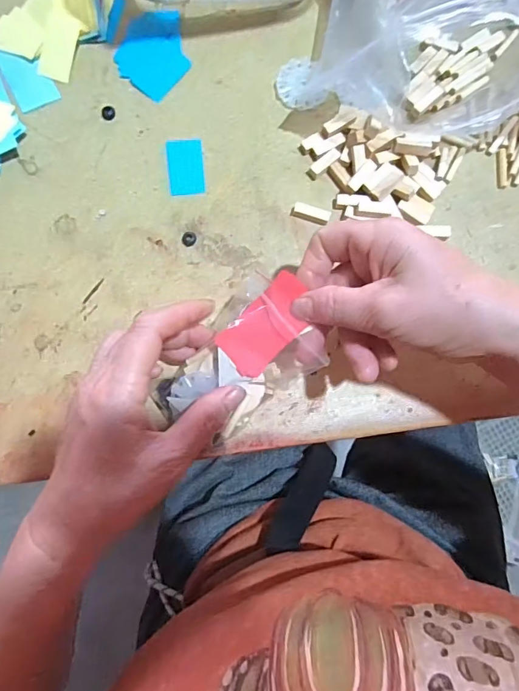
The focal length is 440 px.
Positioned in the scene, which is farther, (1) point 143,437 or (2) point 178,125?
(2) point 178,125

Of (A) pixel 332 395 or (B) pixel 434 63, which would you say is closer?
(A) pixel 332 395

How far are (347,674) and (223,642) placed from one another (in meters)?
0.069

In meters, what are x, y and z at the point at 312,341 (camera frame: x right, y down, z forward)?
(0.031, -0.002, 0.257)

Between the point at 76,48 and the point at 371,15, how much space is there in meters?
0.221

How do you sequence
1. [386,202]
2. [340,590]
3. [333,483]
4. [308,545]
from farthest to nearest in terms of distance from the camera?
[333,483] → [308,545] → [386,202] → [340,590]

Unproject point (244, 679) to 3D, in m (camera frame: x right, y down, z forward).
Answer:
(-0.008, 0.171, 0.223)

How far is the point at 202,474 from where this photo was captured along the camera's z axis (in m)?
0.465

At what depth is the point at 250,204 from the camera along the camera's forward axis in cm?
32.2

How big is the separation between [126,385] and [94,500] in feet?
0.191

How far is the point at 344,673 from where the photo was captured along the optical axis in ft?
0.738

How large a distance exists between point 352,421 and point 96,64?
12.91 inches

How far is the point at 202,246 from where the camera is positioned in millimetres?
315

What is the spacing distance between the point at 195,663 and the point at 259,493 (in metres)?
0.211

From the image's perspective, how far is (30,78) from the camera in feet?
1.066

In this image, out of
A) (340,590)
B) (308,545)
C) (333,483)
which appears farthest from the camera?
(333,483)

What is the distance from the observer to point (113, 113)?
1.072 ft

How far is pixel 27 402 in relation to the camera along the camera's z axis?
0.291 metres

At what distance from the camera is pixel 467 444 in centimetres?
49.9

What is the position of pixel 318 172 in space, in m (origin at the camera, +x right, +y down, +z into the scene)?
(0.043, -0.127, 0.321)

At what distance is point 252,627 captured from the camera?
251mm

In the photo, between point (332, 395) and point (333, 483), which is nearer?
point (332, 395)

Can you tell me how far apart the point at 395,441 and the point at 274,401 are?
26.6 centimetres
